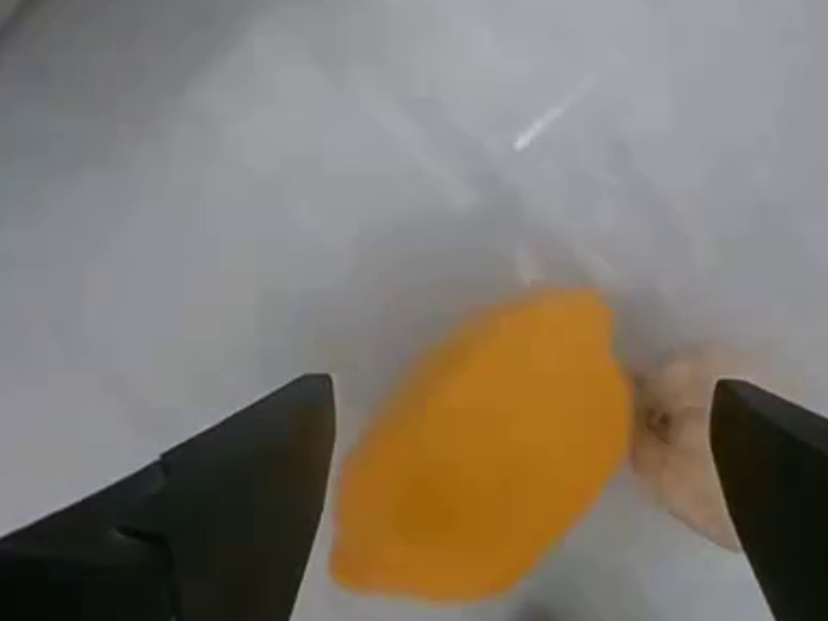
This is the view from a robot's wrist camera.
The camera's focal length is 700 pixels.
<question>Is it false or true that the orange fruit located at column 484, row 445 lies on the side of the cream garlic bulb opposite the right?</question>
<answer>true</answer>
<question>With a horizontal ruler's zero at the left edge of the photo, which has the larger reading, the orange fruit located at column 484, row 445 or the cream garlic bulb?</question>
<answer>the cream garlic bulb</answer>
